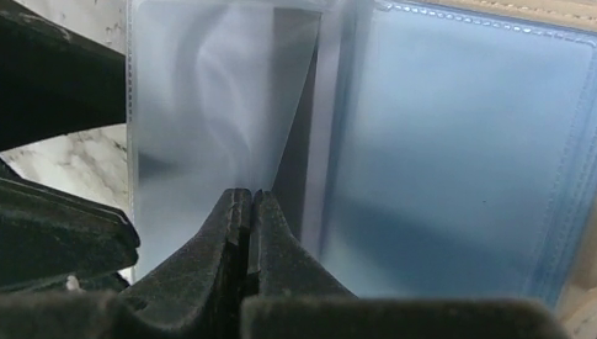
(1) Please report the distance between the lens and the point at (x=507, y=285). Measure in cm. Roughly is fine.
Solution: 13
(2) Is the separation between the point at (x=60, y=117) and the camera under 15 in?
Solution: yes
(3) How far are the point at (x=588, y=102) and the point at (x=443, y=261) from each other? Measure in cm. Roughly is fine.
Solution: 5
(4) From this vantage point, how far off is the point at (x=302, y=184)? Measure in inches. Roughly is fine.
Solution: 6
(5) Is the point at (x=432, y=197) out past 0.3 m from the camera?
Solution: no
